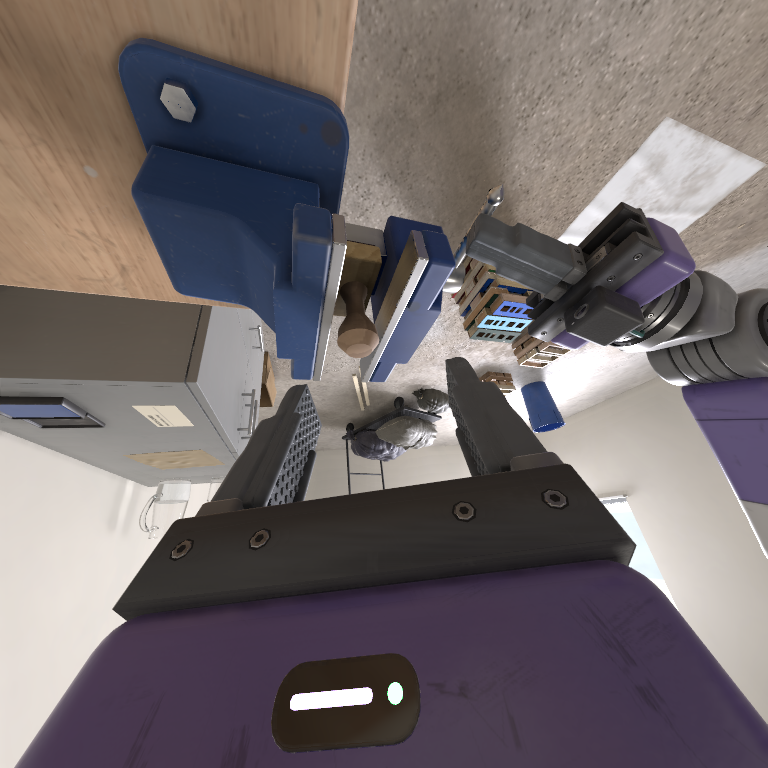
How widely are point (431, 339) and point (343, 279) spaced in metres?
1.825

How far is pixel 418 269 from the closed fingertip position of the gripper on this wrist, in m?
0.073

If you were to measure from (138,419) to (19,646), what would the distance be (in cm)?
61.3

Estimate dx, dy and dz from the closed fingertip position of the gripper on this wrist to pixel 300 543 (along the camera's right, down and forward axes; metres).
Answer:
(-0.015, 0.027, -0.096)

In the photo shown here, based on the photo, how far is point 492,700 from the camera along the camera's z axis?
0.112ft

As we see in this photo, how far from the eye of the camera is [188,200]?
167 millimetres

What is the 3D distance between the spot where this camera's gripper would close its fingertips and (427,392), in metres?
2.552

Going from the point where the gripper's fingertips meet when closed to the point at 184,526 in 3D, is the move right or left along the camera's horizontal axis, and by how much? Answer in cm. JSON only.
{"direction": "left", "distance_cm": 4.5}

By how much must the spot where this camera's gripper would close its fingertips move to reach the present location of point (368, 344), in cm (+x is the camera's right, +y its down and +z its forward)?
(-0.8, -3.2, 4.1)

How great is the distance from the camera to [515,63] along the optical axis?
2.664ft

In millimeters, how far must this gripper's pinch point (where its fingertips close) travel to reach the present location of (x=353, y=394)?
2491

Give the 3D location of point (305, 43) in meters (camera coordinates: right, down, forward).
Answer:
(-0.045, -0.195, 0.163)

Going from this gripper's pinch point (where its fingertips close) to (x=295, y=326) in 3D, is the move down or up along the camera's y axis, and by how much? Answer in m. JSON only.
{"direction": "up", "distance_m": 0.044}

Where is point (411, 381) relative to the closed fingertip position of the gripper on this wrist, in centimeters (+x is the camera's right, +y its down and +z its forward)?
(24.6, -2.8, 237.5)

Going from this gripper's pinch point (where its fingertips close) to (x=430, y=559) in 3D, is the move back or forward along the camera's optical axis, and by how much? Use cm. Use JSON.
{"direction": "back", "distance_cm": 10.3}

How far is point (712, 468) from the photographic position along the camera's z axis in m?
2.700

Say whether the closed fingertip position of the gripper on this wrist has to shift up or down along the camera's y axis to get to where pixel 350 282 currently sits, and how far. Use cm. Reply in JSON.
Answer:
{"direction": "up", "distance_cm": 8.2}

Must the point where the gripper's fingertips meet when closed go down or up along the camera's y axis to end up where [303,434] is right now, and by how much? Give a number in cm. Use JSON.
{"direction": "down", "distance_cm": 1.8}

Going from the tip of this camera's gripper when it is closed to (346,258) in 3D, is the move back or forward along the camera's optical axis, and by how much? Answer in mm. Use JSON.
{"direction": "forward", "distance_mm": 43}

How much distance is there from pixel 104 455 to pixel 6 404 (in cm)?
40.4
